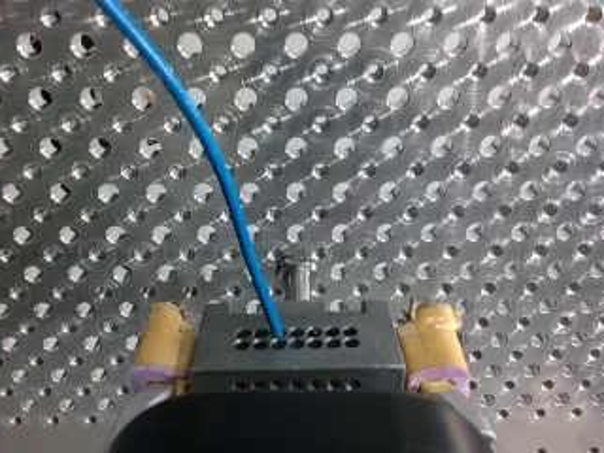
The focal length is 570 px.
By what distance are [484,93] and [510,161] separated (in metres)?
0.03

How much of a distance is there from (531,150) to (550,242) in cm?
4.7

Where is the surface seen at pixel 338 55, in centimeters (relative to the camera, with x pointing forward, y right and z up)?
(22.1, 1.4, 6.6)

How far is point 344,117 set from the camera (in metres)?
0.23

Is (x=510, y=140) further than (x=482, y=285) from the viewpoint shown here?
No

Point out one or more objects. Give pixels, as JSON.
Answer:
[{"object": "connector", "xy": [293, 331]}]

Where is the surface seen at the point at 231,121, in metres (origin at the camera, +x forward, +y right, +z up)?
(0.231, -0.029, 0.042)

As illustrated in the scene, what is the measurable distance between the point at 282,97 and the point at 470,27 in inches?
3.01

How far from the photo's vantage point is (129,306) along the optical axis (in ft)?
0.89

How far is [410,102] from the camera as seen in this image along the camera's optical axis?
0.23 m

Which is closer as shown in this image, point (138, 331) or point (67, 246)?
point (67, 246)

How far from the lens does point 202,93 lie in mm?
227

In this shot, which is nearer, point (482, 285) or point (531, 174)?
point (531, 174)

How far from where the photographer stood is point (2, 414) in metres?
0.30

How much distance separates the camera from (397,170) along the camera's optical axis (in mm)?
244

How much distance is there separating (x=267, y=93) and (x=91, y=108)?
7.0cm

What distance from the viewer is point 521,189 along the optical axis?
0.820ft

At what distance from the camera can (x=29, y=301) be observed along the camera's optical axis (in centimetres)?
26.7
